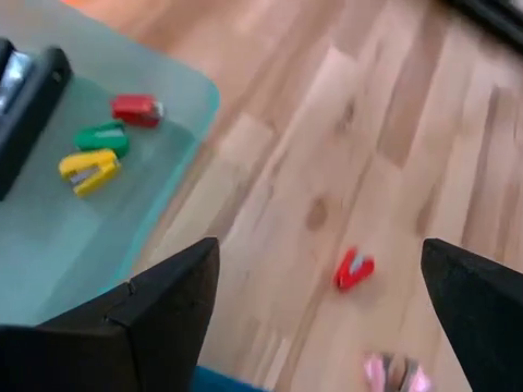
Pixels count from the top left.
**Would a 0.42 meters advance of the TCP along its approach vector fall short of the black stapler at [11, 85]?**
No.

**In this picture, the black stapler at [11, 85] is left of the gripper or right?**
In this image, the black stapler at [11, 85] sits on the gripper's left.

